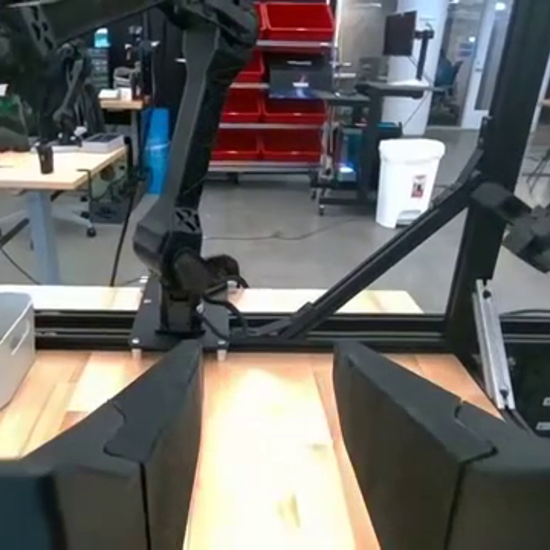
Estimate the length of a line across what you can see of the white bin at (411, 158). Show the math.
Actual size ≈ 39.3 cm
Edge pixels: (379, 182), (432, 185)
Size in pixels = √((432 - 379)² + (185 - 182)²) = 53 px
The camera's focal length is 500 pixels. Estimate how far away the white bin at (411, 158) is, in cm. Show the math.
Depth = focal length · actual size / size in pixels = 500 · 39.3 / 53 = 370.8 cm
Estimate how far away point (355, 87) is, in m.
3.56
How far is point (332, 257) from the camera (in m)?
3.06
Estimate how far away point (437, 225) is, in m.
0.58
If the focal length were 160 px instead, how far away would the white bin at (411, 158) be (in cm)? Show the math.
Depth = focal length · actual size / size in pixels = 160 · 39.3 / 53 = 118.6 cm
